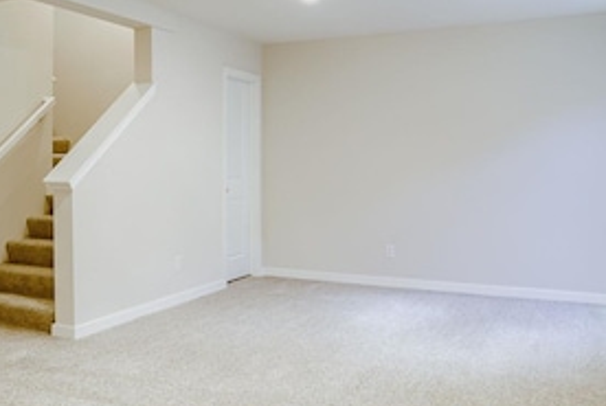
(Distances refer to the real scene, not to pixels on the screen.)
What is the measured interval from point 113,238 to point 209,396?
5.74 feet

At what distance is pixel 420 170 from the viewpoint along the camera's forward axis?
6.77m

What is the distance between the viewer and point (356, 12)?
5.80 meters

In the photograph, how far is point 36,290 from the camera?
496cm

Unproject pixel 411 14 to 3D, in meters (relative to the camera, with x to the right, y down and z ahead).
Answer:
(0.85, -1.55, 5.96)

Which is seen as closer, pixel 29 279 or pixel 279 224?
pixel 29 279

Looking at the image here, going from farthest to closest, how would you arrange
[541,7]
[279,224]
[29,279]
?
[279,224] > [541,7] > [29,279]

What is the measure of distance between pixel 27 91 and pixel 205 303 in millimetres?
2296

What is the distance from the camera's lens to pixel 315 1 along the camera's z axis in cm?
534

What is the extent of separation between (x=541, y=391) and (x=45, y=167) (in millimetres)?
4073

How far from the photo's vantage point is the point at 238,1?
5.25m

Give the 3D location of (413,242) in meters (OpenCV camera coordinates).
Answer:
(0.97, 0.35, 6.83)

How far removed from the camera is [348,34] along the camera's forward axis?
6.76 metres

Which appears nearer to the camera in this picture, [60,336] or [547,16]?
[60,336]

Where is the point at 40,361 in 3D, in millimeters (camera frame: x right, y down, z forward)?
(-1549, 937, 3985)

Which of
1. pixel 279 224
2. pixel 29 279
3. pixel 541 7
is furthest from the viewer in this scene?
pixel 279 224

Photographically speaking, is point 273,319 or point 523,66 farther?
point 523,66

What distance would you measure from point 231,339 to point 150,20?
246 cm

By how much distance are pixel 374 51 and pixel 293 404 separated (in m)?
4.18

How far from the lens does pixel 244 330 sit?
5.00 m

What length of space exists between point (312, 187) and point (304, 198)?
15 cm

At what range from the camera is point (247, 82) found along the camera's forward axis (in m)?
7.02

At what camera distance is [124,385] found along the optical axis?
3.66m
